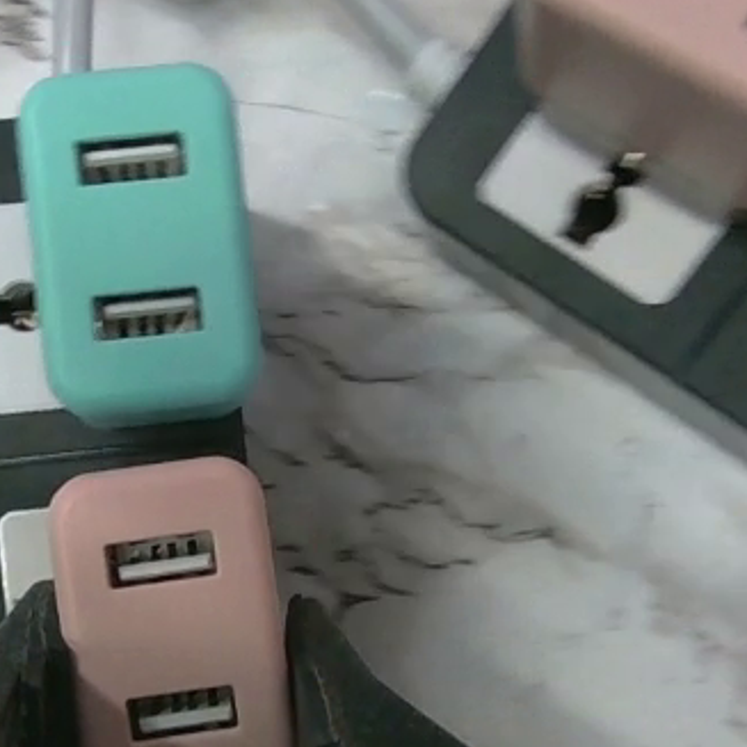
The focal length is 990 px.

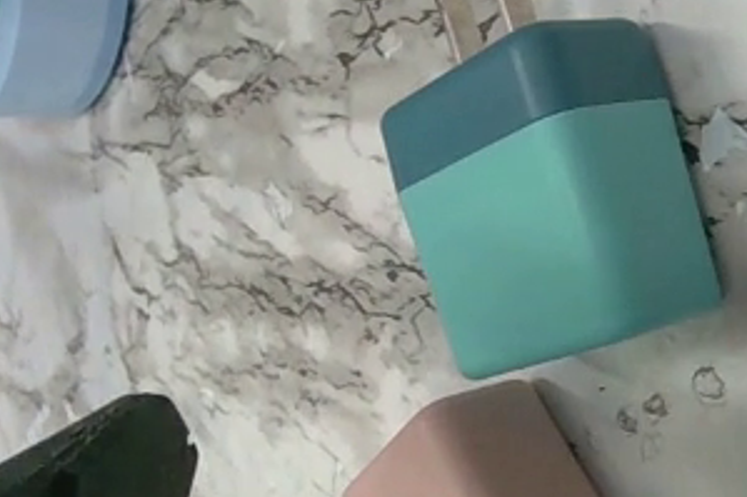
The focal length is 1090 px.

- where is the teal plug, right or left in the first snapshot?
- left
